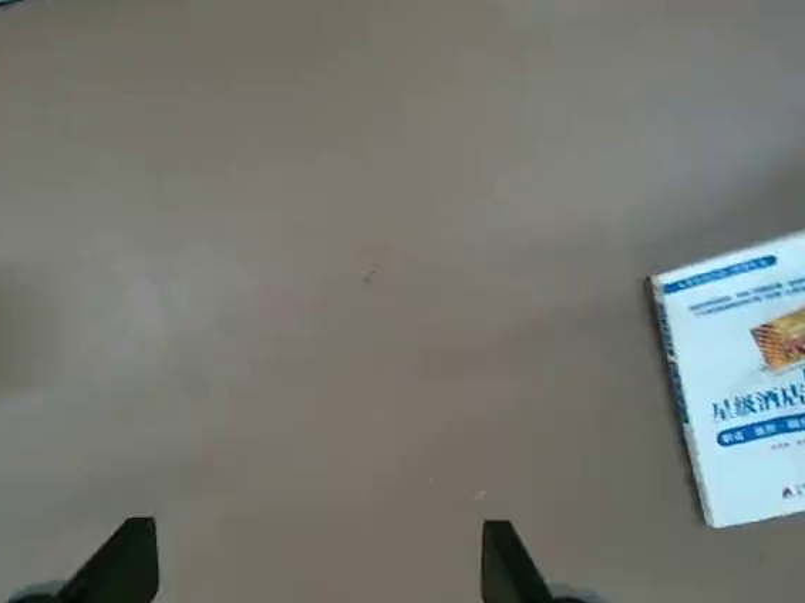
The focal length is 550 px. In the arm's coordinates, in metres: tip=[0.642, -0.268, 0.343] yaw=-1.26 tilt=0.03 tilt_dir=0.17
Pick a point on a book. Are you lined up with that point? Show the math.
Book: pixel (730, 312)
Where the gripper would land: (348, 367)
Gap right in the image ~ 0.319 m
Gap up in the image ~ 0.048 m
Image right, in the arm's axes = (cos(yaw), sin(yaw)) = (cos(-1.26), sin(-1.26)) = (0.306, -0.952)
Image up, in the arm's axes = (-sin(yaw), cos(yaw)) = (0.952, 0.306)
Move = gap right * image right + gap up * image up = 0.319 * (0.306, -0.952) + 0.048 * (0.952, 0.306) = (0.143, -0.289) m
New position = tip + move = (0.642, -0.268) + (0.143, -0.289) = (0.785, -0.557) m
Distance to move = sqrt(0.143**2 + (-0.289)**2) = 0.322 m
Lined up (within 0.02 m)? 0.322 >= 0.02, so no
